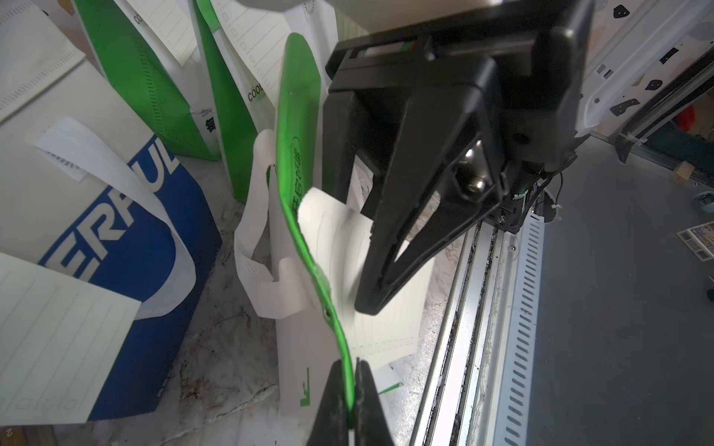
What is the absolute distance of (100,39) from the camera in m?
0.29

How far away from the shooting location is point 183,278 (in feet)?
0.77

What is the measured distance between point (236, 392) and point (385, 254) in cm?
28.9

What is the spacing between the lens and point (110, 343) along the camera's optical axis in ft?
0.54

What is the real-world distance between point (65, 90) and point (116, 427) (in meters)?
0.30

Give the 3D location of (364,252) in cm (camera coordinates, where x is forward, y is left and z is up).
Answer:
(12.2, -0.6, -0.9)

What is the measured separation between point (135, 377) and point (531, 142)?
316 mm

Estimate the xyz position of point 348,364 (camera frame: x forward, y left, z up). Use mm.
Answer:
(84, 1, -41)

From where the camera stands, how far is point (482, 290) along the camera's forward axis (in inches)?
15.63

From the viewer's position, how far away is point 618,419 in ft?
1.08

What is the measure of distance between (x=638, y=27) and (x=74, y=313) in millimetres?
567

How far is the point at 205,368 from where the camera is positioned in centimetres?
29.1

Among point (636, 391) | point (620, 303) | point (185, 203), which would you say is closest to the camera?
point (185, 203)

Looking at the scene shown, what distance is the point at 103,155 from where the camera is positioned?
0.16 meters

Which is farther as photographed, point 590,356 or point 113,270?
point 590,356

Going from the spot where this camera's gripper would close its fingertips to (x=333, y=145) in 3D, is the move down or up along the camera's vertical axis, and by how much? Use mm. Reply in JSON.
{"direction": "up", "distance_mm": 87}

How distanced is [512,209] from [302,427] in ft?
1.47

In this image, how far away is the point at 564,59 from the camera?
70 millimetres

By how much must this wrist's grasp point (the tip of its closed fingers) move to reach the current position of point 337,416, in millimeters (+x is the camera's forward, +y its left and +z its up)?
(-28, 4, 4)

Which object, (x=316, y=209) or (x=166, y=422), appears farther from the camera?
(x=166, y=422)

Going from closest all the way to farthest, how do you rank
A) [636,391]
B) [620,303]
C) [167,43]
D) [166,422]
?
[166,422] < [167,43] < [636,391] < [620,303]

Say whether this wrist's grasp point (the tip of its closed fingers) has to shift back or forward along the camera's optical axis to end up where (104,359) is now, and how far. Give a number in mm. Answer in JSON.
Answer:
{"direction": "forward", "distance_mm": 65}

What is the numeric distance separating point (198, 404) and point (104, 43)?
15.95 inches

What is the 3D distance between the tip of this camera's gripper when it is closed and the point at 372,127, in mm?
100

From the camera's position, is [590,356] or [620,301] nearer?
[590,356]

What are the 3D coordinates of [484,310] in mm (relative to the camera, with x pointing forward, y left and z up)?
(375, -197, -110)

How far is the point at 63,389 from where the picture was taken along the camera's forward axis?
141 mm
